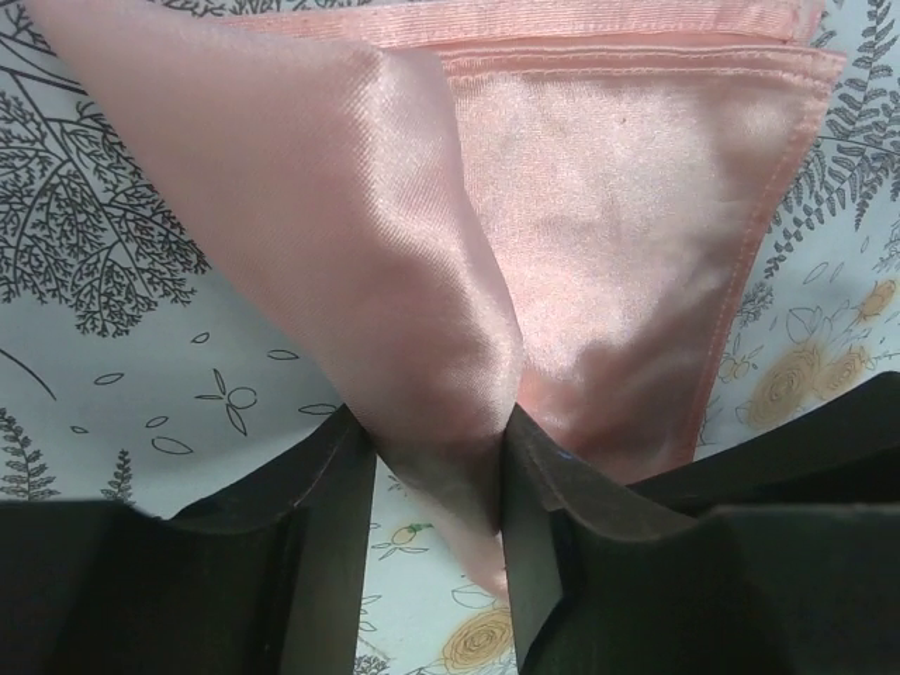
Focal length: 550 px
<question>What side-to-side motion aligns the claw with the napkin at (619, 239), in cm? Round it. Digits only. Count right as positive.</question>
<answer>5</answer>
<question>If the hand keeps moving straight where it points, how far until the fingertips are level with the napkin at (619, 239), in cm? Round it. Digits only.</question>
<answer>4</answer>
